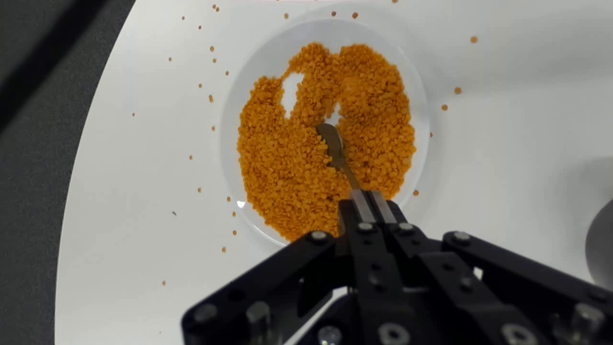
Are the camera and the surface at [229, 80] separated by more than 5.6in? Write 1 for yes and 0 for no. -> 1
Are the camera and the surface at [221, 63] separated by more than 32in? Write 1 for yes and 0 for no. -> 0
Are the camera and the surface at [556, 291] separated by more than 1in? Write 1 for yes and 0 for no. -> 1
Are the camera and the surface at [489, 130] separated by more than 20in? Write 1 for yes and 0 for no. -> 0
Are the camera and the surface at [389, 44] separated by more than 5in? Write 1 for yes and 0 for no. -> 1
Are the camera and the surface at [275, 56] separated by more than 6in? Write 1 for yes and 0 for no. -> 1
